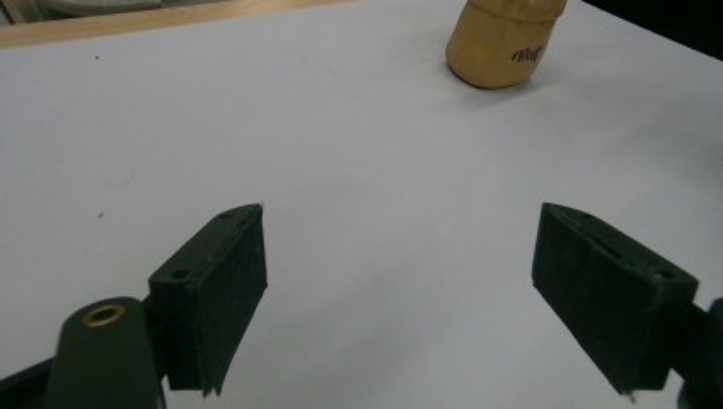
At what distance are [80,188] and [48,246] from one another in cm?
4.0

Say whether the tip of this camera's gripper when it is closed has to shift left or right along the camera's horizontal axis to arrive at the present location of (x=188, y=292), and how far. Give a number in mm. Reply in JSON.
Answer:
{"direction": "left", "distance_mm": 39}

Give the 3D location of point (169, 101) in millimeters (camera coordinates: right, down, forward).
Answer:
(-140, -75, 268)

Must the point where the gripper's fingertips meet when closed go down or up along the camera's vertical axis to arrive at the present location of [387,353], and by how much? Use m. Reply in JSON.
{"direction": "down", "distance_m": 0.058}

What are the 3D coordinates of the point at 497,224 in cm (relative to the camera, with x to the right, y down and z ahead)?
(8.1, 1.2, 22.2)

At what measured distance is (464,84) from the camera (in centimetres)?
32.9

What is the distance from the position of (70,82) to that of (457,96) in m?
0.300

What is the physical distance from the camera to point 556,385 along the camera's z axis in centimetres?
16.2

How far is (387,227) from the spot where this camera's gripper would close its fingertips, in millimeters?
98

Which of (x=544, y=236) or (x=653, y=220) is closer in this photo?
(x=544, y=236)

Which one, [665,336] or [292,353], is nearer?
[665,336]

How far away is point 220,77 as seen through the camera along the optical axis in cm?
29.5

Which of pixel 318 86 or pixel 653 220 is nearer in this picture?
pixel 653 220

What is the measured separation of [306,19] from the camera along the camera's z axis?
384 mm

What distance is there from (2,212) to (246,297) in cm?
19.5

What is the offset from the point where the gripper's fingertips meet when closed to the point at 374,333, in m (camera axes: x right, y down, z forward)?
(-0.004, 0.051, 0.055)

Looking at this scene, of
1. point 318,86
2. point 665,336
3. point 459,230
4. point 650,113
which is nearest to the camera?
point 665,336

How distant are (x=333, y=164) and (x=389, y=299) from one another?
3.93 inches

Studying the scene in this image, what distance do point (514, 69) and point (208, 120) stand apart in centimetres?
24.8

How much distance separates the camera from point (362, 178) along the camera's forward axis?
23.6 centimetres

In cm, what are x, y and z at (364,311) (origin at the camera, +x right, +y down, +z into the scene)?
(0.1, 5.1, 17.6)

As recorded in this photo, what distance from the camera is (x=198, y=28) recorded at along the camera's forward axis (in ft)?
1.141

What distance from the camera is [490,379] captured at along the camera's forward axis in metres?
0.160

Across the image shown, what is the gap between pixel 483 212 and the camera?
227mm

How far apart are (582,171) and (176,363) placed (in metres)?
0.281

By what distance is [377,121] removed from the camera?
277 millimetres

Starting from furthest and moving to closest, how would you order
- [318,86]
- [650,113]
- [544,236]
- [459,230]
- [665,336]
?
[650,113], [318,86], [459,230], [544,236], [665,336]
